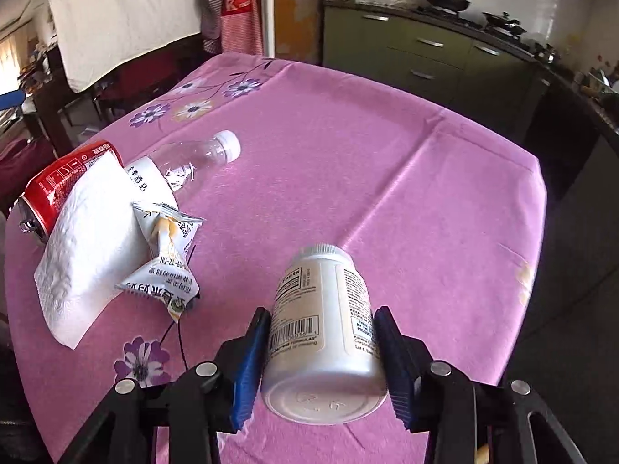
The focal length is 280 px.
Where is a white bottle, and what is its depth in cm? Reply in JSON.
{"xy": [325, 372], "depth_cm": 8.1}
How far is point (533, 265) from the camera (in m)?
0.21
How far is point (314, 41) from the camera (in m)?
1.37
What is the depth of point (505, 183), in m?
0.26
